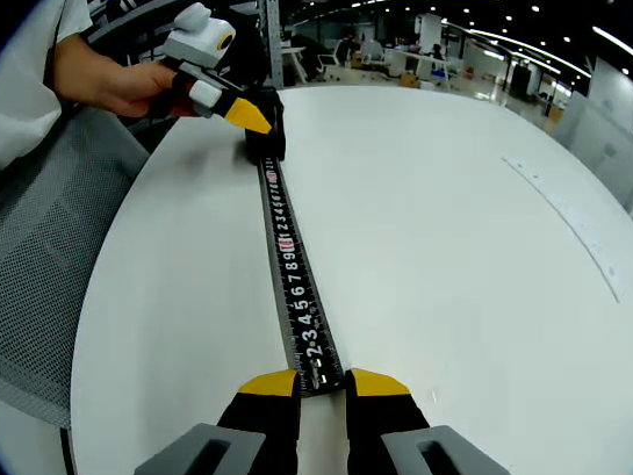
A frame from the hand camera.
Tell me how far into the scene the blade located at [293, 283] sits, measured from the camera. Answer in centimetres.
Around 15.6 centimetres

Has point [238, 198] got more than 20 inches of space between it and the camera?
No

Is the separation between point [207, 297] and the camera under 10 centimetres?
No

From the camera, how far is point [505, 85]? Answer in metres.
Around 3.272 metres

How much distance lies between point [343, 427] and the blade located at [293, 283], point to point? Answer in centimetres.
Around 9.4 centimetres

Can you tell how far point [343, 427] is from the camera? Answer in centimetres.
Around 10.0 centimetres

